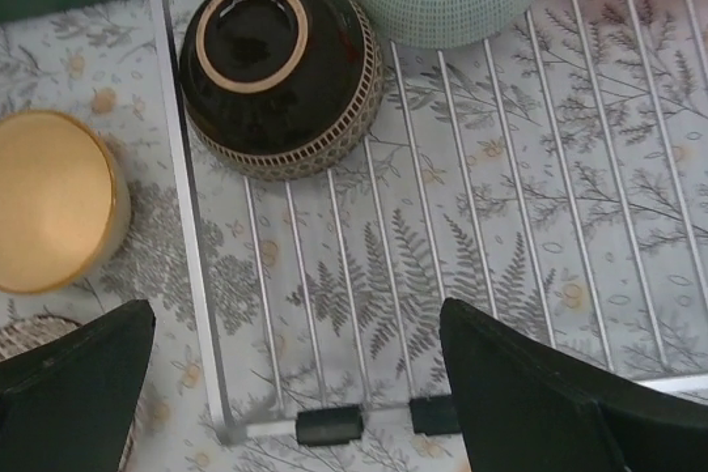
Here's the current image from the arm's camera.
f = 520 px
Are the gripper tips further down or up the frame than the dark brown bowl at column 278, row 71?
Down.
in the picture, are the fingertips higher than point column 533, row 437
Yes.
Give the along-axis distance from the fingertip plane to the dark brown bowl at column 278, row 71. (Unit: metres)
Around 0.12 metres.
